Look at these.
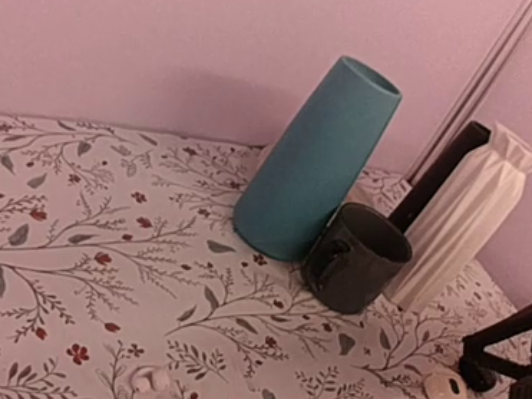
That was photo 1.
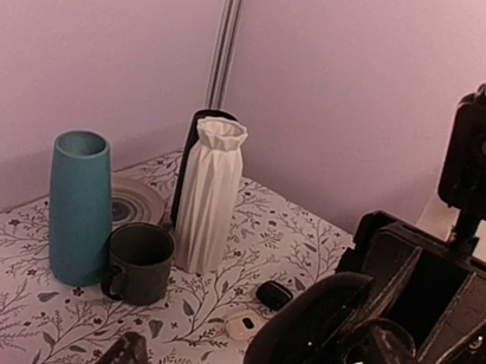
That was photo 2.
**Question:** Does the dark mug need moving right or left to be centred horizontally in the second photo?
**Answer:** Right

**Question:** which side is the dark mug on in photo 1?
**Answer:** Right

